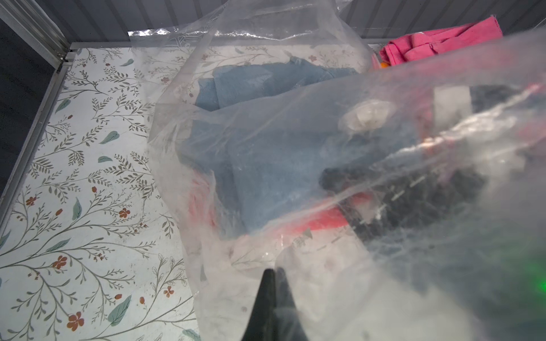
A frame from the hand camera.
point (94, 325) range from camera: 0.234 metres
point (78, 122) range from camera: 0.336 metres
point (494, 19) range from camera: 0.358 metres
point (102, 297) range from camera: 0.244 metres
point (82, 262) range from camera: 0.257 metres
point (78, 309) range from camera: 0.239 metres
